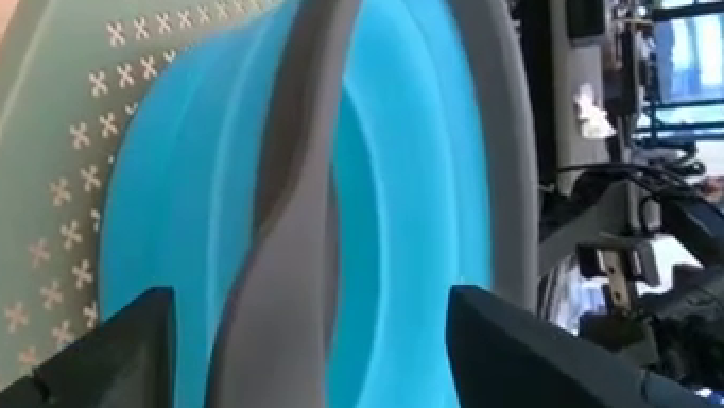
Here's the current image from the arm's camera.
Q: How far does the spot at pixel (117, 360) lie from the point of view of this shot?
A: 3.0 in
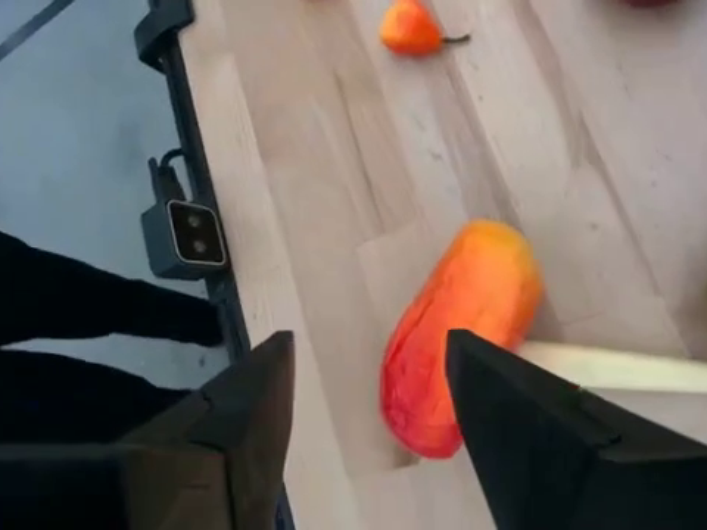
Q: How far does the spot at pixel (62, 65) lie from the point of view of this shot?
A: 66.8 in
